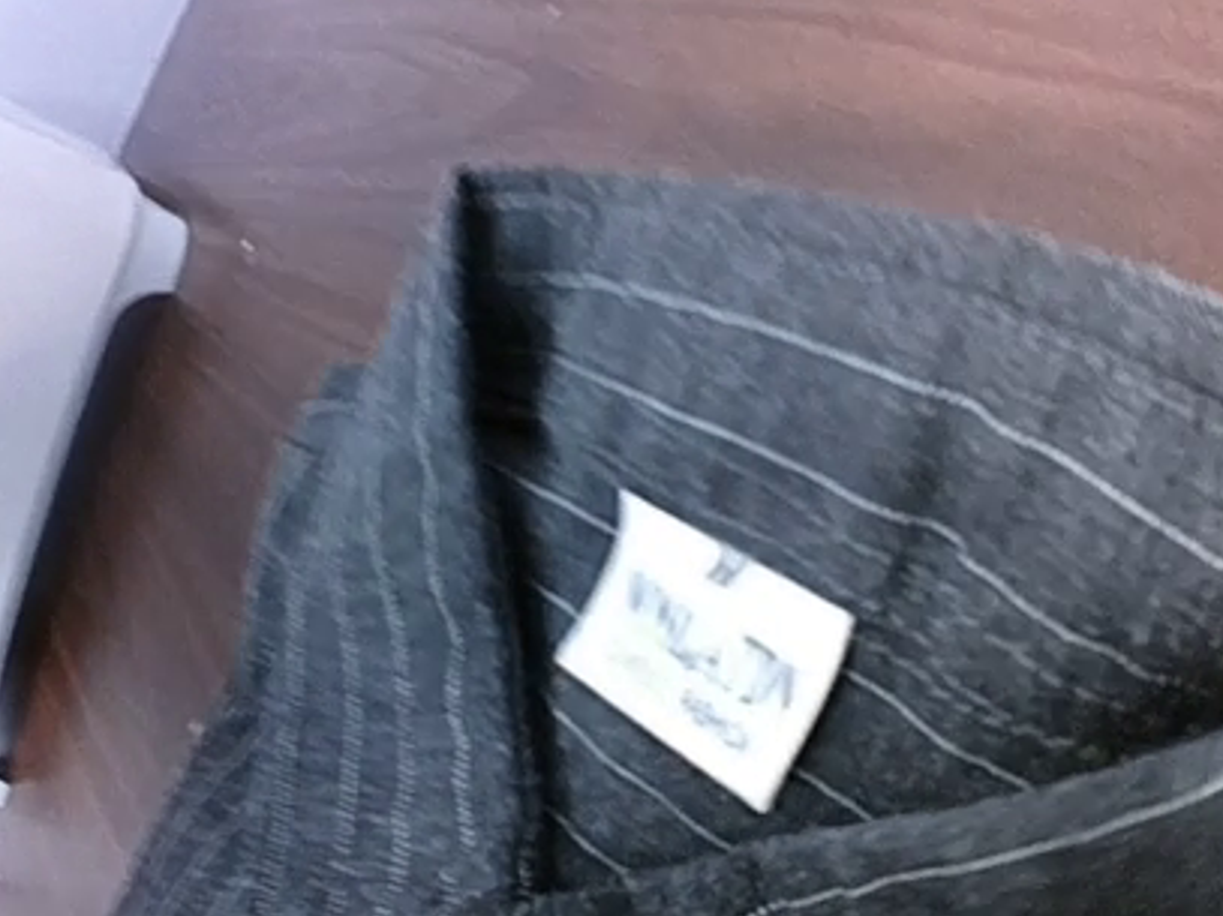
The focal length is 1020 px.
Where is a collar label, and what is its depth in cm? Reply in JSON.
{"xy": [692, 638], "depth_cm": 10.2}
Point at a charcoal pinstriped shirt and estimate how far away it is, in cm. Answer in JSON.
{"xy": [1119, 857], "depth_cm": 6.3}
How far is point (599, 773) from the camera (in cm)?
11.0
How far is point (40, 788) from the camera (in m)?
0.366
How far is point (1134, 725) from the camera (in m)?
0.069
